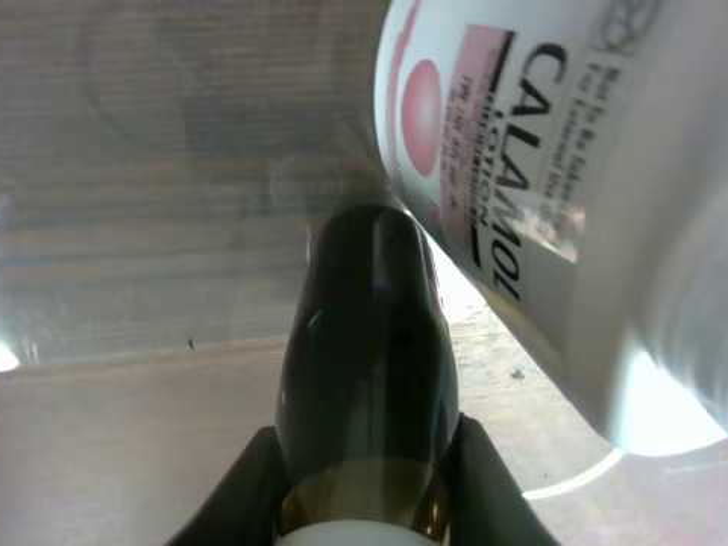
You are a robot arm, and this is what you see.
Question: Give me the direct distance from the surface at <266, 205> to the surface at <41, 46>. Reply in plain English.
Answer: 6.6cm

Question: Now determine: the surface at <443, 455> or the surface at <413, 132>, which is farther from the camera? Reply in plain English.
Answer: That would be the surface at <413, 132>.

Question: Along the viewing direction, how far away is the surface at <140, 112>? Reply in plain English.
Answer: 12.3cm, roughly.

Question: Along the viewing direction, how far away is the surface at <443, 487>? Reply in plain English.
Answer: 6.9cm or so.

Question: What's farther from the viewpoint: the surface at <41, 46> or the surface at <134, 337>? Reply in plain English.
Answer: The surface at <134, 337> is farther.

